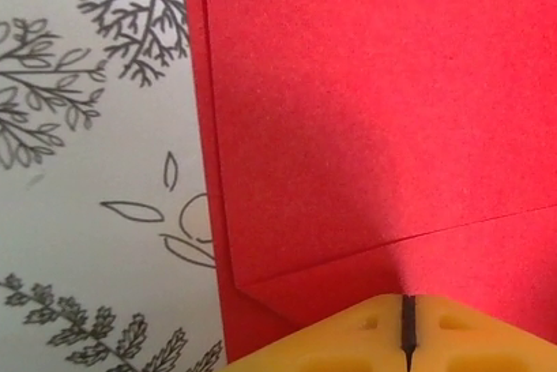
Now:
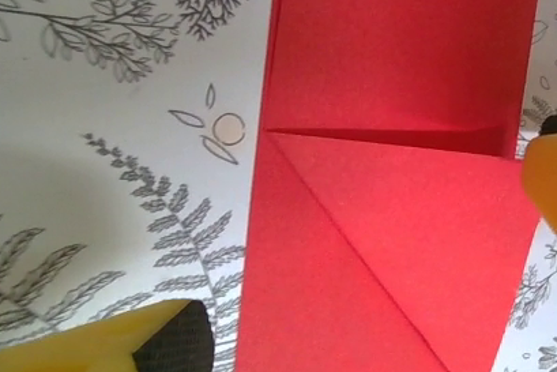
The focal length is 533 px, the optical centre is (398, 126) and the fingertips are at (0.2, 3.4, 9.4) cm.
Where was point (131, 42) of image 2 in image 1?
[21, 102]
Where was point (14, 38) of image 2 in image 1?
out of view
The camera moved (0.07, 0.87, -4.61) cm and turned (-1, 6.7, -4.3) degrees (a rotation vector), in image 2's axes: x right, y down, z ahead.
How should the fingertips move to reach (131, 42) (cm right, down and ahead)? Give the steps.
In image 1: (21, 102)
Lens distortion: small
With the camera's turn undone = (21, 102) rotated by (1, -6.7, 4.3) degrees = (-78, 56)
Parallax in x = -78 - 131 = -209 px
Pixels from centre = -78 - 398 = -476 px
Depth = (focal length × move right - pixels from centre × move ahead) / parallax = (533 × 0.07 - (-476) × (-4.61)) / (-209) = (37.31 - 2194.36) / (-209) = -2157.05 / (-209) = 10.3 cm
Right of the camera = (x - centre x) × depth / focal length = (131 - 398) × 10.3 / 533 = -5.2 cm
Down from the camera = (y - centre y) × depth / focal length = (42 - 126) × 10.3 / 533 = -1.6 cm
From the fingertips = (right, down, depth) - fingertips = (-5.2, -1.6, 10.3) - (0.2, 3.4, 9.4) = (-5.4, -5.0, 0.9) cm
Is that point where the fingertips would close? no
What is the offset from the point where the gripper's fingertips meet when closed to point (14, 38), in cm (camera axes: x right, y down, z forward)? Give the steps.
In image 1: out of view, so can't triangulate
Depth ≈ 9.1 cm
Right of the camera = (x - centre x) × depth / focal length = (14 - 398) × 9.1 / 533 = -6.6 cm
Down from the camera = (y - centre y) × depth / focal length = (38 - 126) × 9.1 / 533 = -1.5 cm
From the fingertips = (right, down, depth) - fingertips = (-6.6, -1.5, 9.1) - (0.2, 3.4, 9.4) = (-6.8, -4.9, -0.3) cm
Is that point where the fingertips would close? no
